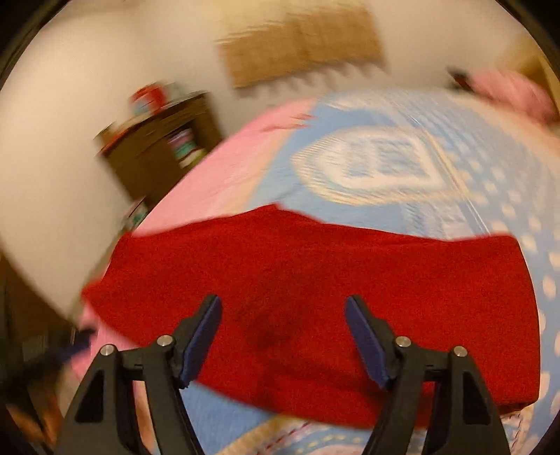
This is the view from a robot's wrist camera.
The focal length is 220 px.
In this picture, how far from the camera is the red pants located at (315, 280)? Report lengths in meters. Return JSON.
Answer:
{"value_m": 0.212}
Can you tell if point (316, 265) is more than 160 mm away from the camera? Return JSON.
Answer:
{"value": true}
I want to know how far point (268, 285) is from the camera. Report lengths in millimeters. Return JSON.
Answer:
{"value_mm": 224}
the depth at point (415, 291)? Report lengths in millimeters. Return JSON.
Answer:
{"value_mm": 168}
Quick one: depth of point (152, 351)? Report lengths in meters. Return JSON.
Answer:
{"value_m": 0.061}
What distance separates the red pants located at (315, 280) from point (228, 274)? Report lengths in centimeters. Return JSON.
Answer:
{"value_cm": 10.5}
